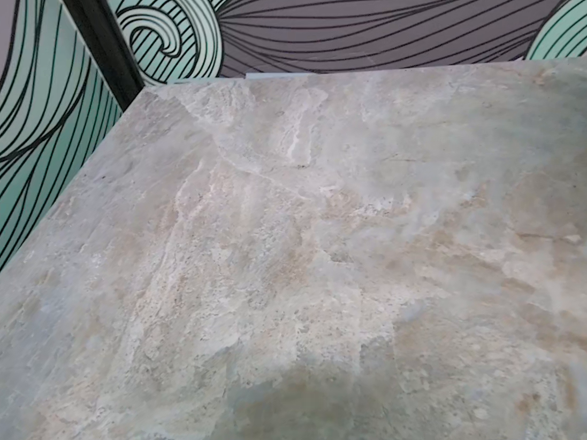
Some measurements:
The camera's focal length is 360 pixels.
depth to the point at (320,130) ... 13 in
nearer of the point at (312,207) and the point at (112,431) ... the point at (112,431)
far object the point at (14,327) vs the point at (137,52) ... the point at (137,52)
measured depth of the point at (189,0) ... 16 in
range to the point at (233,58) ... 17 in
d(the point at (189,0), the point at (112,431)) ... 15 in
